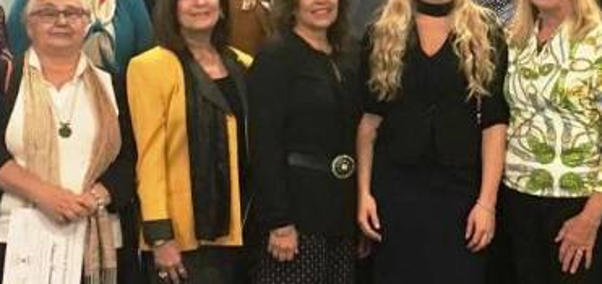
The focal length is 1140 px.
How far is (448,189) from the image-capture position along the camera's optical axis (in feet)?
10.1

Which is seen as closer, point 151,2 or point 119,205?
point 119,205

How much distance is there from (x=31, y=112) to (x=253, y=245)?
0.72m

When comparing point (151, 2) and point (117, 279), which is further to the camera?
point (151, 2)

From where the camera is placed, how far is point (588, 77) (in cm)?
297

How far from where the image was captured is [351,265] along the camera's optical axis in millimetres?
3173

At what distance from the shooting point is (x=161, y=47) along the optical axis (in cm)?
304

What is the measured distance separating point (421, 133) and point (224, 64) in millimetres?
570

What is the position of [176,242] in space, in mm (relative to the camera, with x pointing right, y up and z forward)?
(-328, -264, 2999)

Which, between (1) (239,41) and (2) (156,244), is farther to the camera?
(1) (239,41)

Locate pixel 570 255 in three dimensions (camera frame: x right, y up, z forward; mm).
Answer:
(720, -304, 3037)

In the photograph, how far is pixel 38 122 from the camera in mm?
2819

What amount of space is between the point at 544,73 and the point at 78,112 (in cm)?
122

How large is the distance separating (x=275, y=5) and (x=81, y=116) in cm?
63

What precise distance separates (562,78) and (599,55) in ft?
0.38

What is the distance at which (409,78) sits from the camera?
3047 millimetres

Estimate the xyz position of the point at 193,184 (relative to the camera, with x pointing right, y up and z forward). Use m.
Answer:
(-0.28, -0.11, 3.00)

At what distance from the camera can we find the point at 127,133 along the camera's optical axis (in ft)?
9.81

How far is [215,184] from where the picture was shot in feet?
9.88

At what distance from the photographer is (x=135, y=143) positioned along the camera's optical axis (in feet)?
9.79

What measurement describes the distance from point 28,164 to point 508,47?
1.32 meters
